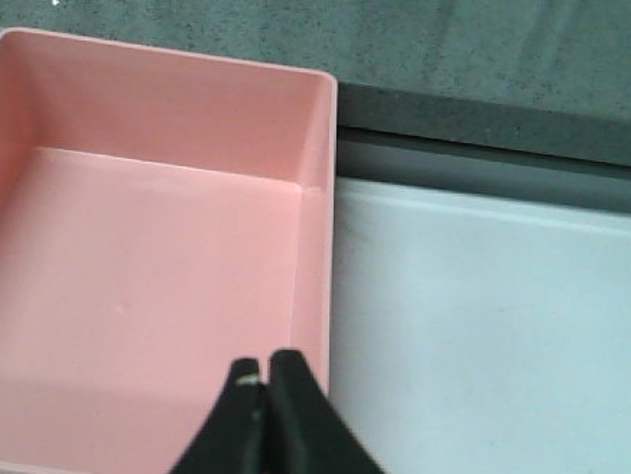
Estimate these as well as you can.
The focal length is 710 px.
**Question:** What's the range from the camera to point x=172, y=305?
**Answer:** 45.8 centimeters.

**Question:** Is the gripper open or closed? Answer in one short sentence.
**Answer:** The gripper looks closed, with its fingers together.

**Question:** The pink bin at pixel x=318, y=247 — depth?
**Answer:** 41.3 centimeters.

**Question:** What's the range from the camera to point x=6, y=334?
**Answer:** 42.0 centimeters.

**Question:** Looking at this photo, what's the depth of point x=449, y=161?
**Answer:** 58.1 centimeters.

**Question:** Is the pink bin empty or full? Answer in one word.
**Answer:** Empty

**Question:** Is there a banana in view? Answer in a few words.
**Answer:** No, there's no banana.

